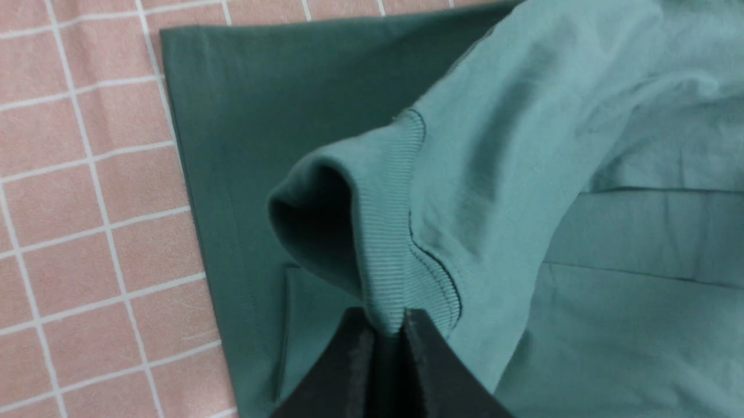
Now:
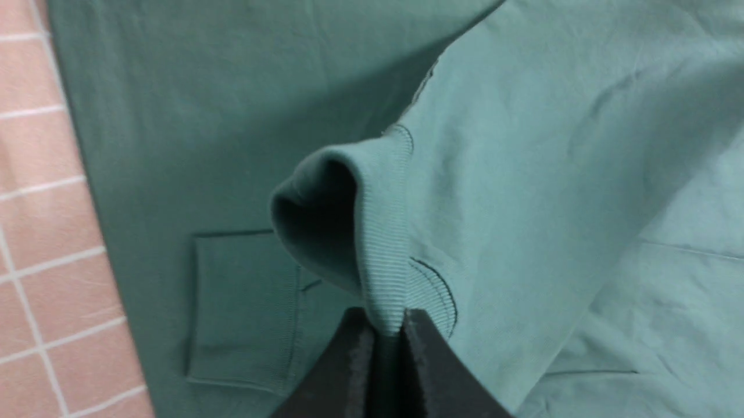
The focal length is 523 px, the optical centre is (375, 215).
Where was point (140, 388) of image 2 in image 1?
[231, 410]
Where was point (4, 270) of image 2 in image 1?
[118, 292]
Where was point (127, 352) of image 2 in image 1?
[221, 374]
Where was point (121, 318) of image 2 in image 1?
[216, 342]
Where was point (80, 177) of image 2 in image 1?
[185, 208]
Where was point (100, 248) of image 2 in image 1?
[201, 275]
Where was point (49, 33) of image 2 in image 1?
[164, 76]
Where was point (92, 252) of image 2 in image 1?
[193, 278]
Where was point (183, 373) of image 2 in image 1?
[272, 398]
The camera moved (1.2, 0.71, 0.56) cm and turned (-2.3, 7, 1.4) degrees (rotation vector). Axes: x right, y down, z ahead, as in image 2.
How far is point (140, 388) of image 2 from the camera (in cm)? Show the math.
Same point in image 1: (231, 410)
Lens distortion: small
Corrected for the turn = (231, 410) rotated by (2.3, -7, -1.4) degrees = (167, 398)
Disparity in x = 167 - 140 = 27 px
Pixels from centre = 167 - 375 = -208 px
Depth = (focal length * move right - pixels from centre * move ahead) / disparity = (523 * 1.2 - (-208) * 0.56) / 27 = (627.6 - (-116.48)) / 27 = 744.08 / 27 = 27.6 cm
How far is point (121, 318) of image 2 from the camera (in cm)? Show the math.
Same point in image 1: (216, 342)
Lens distortion: small
Corrected for the turn = (216, 342) rotated by (2.3, -7, -1.4) degrees = (148, 330)
Disparity in x = 148 - 121 = 27 px
Pixels from centre = 148 - 375 = -227 px
Depth = (focal length * move right - pixels from centre * move ahead) / disparity = (523 * 1.2 - (-227) * 0.56) / 27 = (627.6 - (-127.12)) / 27 = 754.72 / 27 = 28.0 cm
